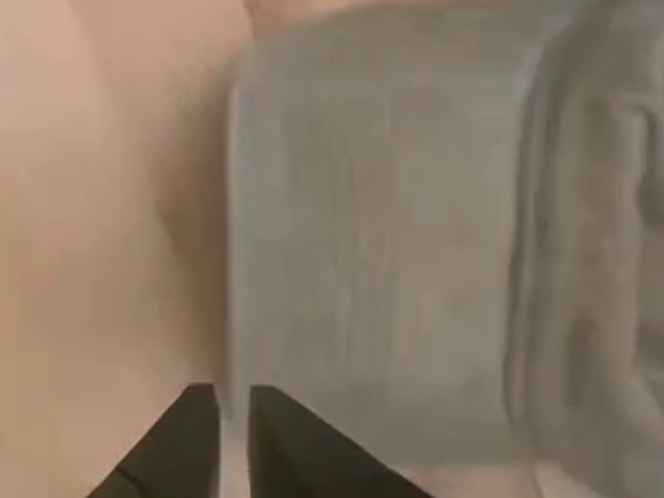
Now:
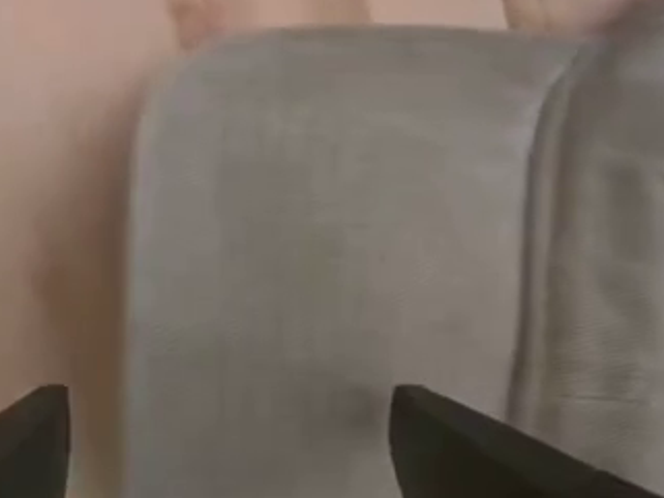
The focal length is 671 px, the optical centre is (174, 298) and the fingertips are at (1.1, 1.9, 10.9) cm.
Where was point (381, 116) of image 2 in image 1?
[406, 72]
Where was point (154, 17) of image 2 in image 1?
[233, 11]
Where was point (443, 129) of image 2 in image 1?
[455, 78]
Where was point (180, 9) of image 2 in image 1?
[253, 4]
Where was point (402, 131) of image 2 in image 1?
[422, 82]
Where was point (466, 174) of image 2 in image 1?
[476, 116]
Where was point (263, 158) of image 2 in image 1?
[320, 121]
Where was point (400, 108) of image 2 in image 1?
[421, 65]
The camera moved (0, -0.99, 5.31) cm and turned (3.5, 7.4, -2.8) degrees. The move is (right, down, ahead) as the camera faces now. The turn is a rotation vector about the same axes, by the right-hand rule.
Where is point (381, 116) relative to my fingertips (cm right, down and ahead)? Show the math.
Same point in image 1: (406, 72)
Lens distortion: small
With the camera's turn undone = (406, 72) rotated by (-3.5, -7.4, 2.8) degrees = (319, 133)
Parallax in x = 319 - 381 = -62 px
Pixels from centre = 319 - 174 = 145 px
Depth = (focal length * move right - pixels from centre * move ahead) / parallax = (671 * 0 - 145 * 5.31) / (-62) = (0 - 769.95) / (-62) = -769.95 / (-62) = 12.4 cm
Right of the camera = (x - centre x) * depth / focal length = (381 - 174) * 12.4 / 671 = 3.8 cm
Down from the camera = (y - centre y) * depth / focal length = (116 - 298) * 12.4 / 671 = -3.4 cm
Offset = (right, down, depth) - fingertips = (3.8, -3.4, 12.4) - (1.1, 1.9, 10.9) = (2.7, -5.3, 1.5) cm
Between the fingers? no
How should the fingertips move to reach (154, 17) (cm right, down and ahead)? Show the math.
Same point in image 1: (233, 11)
Lens distortion: small
With the camera's turn undone = (233, 11) rotated by (-3.5, -7.4, 2.8) degrees = (158, 60)
Parallax in y = 60 - 17 = 43 px
Pixels from centre = 60 - 298 = -238 px
Depth = (focal length * move down - pixels from centre * move ahead) / parallax = (671 * (-0.99) - (-238) * 5.31) / 43 = (-664.29 - (-1263.78)) / 43 = 599.49 / 43 = 13.9 cm
Right of the camera = (x - centre x) * depth / focal length = (154 - 174) * 13.9 / 671 = -0.4 cm
Down from the camera = (y - centre y) * depth / focal length = (17 - 298) * 13.9 / 671 = -5.8 cm
Offset = (right, down, depth) - fingertips = (-0.4, -5.8, 13.9) - (1.1, 1.9, 10.9) = (-1.5, -7.7, 3.0) cm
Between the fingers? no
